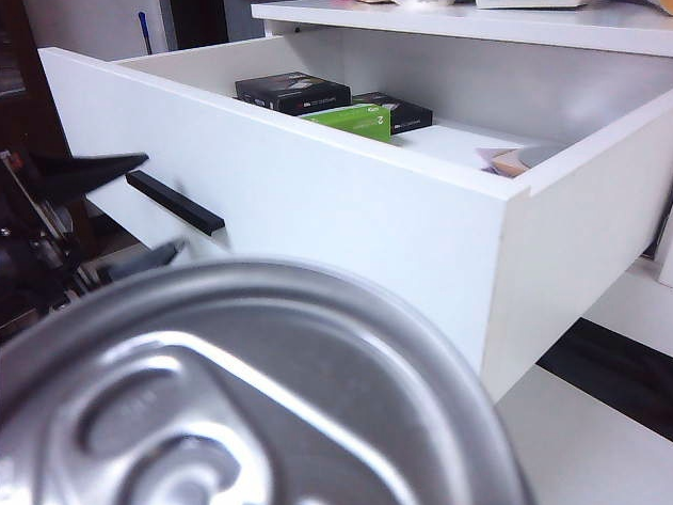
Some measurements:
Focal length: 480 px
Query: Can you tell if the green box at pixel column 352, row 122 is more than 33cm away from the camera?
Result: yes
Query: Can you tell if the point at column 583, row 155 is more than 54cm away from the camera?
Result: no
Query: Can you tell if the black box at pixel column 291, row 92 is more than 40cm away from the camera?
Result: yes
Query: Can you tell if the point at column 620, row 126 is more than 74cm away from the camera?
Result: no
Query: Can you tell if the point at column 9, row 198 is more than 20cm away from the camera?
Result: yes
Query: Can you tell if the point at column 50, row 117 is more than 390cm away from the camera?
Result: no
